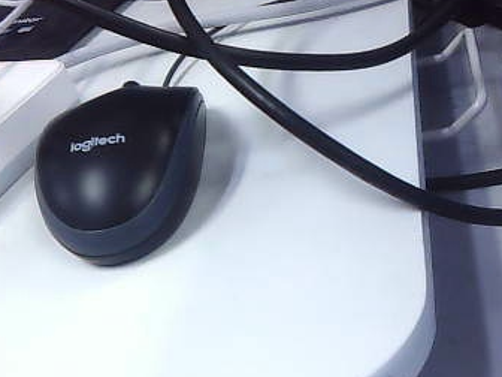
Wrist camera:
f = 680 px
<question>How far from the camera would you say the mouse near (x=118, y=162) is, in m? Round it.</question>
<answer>approx. 0.24 meters</answer>
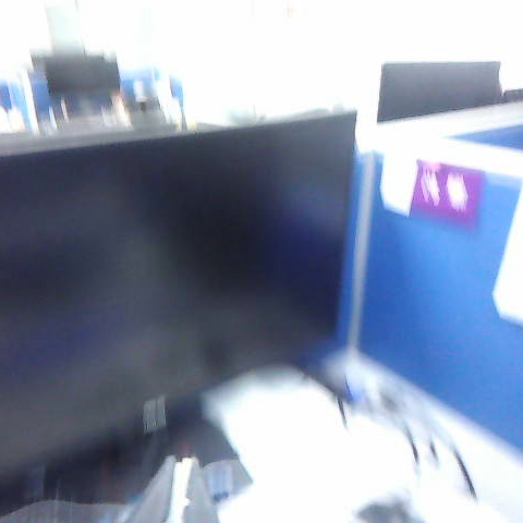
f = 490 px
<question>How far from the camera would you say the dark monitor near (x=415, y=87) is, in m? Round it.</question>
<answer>approx. 1.58 meters</answer>
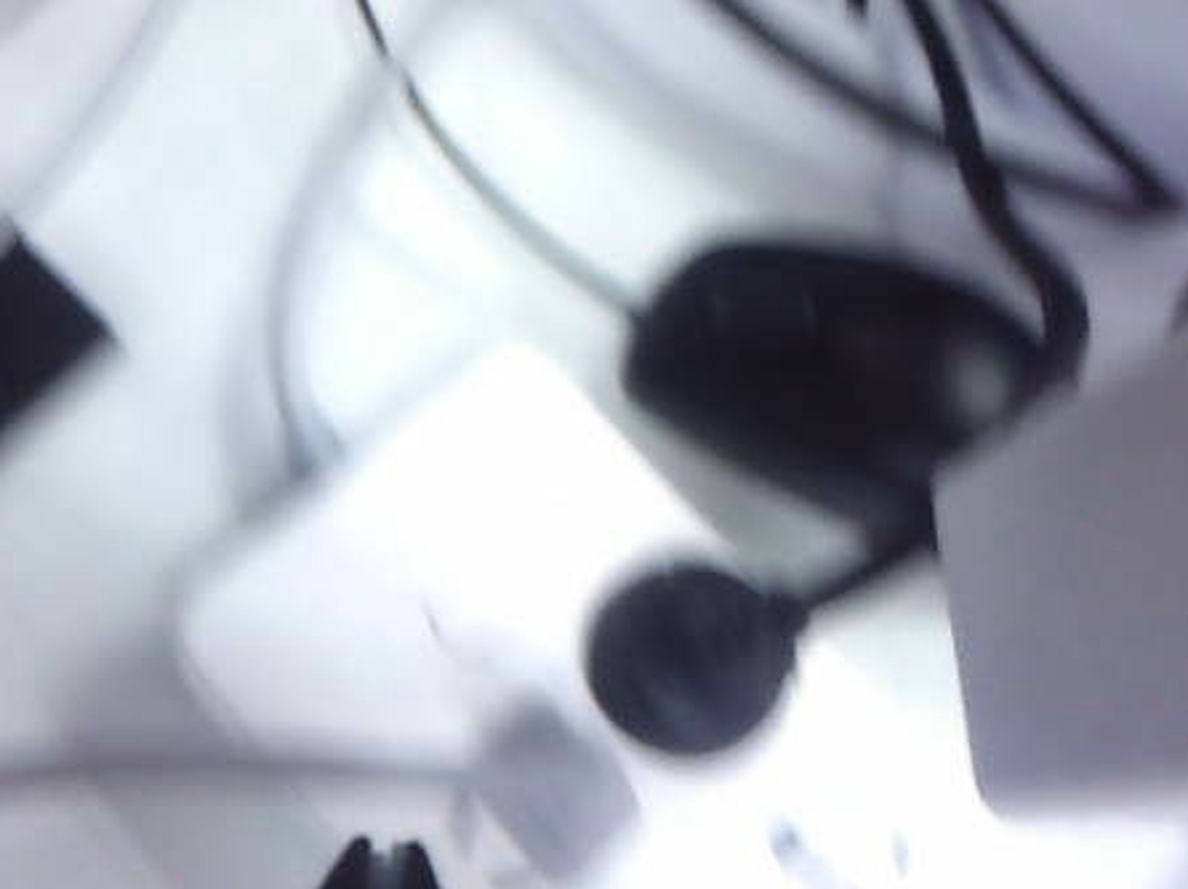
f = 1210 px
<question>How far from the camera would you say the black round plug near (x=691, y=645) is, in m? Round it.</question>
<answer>approx. 0.21 meters</answer>
